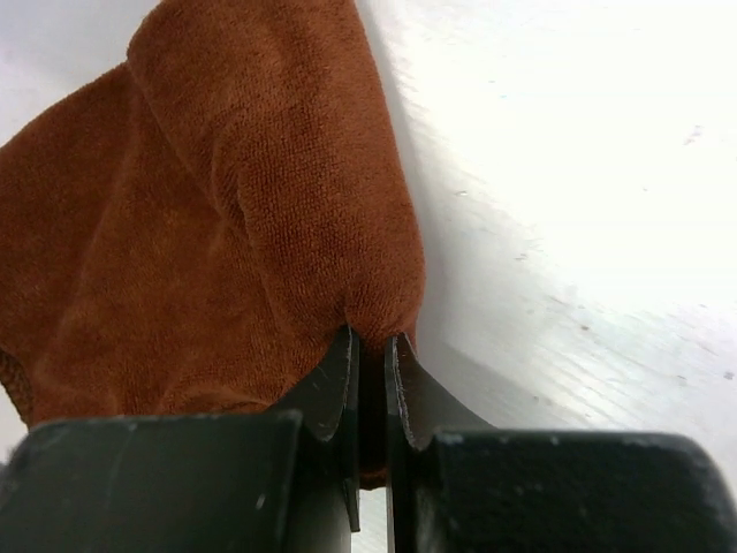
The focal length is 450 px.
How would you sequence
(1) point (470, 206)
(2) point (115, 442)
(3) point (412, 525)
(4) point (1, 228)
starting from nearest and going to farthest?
(2) point (115, 442)
(3) point (412, 525)
(1) point (470, 206)
(4) point (1, 228)

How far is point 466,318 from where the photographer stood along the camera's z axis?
16.3 cm

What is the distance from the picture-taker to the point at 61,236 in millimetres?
186

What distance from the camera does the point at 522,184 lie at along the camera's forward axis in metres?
0.153

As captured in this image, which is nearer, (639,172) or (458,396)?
(639,172)

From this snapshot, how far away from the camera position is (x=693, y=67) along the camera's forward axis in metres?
0.136

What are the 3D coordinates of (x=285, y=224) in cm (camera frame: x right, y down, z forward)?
(-2.8, -1.8, 13.7)

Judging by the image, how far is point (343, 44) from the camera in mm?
141

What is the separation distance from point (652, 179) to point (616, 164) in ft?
0.039

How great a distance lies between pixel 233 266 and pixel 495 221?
9.6 centimetres

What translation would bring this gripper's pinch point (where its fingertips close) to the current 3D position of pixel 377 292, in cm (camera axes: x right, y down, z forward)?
(0.1, -1.5, -1.5)

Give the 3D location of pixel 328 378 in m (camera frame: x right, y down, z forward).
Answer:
(-0.011, 0.021, 0.099)

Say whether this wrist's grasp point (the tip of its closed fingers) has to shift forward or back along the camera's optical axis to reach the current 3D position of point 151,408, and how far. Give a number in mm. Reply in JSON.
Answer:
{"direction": "forward", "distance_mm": 34}

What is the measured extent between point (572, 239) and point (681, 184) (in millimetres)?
36

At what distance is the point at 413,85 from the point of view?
6.16 inches

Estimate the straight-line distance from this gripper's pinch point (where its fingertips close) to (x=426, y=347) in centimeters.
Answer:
2.8

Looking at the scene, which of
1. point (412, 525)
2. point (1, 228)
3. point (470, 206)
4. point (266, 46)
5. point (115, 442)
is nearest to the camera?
point (115, 442)

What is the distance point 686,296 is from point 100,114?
0.734ft

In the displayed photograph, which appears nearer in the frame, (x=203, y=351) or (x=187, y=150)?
(x=187, y=150)

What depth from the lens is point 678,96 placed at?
5.45 inches

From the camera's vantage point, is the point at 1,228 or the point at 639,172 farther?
the point at 1,228

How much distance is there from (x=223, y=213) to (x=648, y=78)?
0.144 m

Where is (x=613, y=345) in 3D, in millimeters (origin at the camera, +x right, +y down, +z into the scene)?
(80, 21, 153)

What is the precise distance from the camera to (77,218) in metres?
0.184

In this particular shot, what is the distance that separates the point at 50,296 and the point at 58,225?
0.031 meters

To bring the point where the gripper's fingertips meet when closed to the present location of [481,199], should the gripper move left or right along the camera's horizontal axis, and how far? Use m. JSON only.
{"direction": "right", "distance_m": 0.037}

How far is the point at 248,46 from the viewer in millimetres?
138
